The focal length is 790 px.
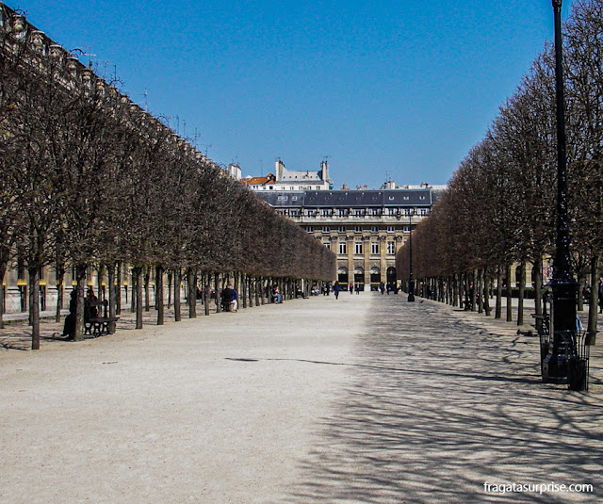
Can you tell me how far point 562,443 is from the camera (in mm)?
7992

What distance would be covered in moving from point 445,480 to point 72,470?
318cm

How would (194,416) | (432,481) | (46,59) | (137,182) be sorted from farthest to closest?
1. (137,182)
2. (46,59)
3. (194,416)
4. (432,481)

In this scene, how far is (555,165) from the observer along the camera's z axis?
24.6 metres

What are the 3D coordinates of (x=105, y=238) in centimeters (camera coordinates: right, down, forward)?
(-542, -36, 2189)

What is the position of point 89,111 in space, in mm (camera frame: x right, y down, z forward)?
(-5843, -3878, 21938)

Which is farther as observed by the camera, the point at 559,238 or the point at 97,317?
the point at 97,317

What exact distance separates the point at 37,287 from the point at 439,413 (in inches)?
491

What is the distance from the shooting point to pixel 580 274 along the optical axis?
27.8m

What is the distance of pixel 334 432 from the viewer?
336 inches

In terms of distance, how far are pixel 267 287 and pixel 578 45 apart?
44.5 metres

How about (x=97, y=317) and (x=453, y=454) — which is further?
(x=97, y=317)

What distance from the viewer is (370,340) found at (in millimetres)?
22203

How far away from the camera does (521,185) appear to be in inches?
1027

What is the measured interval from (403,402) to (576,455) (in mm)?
3495

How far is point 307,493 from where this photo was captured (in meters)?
6.09

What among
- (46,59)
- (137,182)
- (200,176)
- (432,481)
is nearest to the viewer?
(432,481)

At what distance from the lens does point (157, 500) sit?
19.4 ft

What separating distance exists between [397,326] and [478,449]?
22251mm

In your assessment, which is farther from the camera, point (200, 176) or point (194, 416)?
point (200, 176)

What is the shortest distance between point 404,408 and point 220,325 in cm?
2063

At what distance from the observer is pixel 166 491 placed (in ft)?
20.2

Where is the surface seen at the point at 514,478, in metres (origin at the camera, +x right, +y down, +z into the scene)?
(1.75, 1.86, 6.52)
